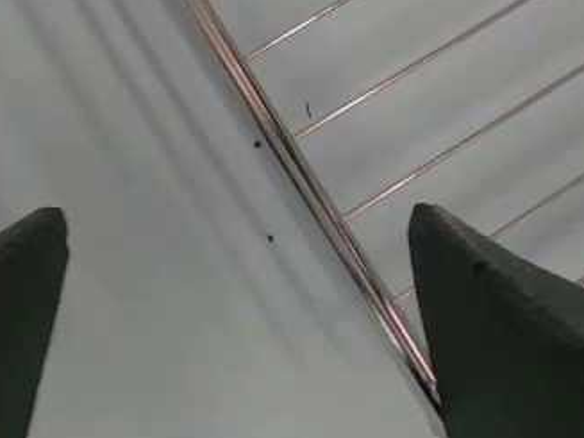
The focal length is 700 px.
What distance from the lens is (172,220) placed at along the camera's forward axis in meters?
0.222

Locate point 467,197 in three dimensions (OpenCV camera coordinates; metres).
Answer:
(0.057, -0.008, 0.236)

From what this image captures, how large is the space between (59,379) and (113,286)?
0.032 metres

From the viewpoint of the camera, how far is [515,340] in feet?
0.318

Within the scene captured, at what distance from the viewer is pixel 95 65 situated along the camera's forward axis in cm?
21.8

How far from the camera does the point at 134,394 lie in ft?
0.725

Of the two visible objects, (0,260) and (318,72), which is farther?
(318,72)

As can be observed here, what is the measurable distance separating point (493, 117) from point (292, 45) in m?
0.072

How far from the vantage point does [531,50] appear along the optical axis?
0.239 metres

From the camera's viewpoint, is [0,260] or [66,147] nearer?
[0,260]

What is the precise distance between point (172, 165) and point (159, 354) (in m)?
0.059

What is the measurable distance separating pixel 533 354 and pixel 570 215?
16.3 centimetres

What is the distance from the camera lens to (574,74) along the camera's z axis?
9.47 inches

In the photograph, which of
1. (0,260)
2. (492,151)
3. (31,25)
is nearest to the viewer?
(0,260)

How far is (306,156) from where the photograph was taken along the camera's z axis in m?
0.228

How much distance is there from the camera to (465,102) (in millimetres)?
236

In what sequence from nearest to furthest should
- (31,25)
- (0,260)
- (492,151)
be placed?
(0,260) → (31,25) → (492,151)

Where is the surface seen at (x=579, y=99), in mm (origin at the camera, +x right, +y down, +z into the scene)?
(97, -41, 241)

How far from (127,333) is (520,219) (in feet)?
0.432

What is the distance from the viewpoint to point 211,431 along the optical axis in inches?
8.85

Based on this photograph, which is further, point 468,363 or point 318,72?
point 318,72

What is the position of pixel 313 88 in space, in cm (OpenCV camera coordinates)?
(0.7, -4.3, 22.8)

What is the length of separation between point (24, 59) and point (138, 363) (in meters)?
0.102
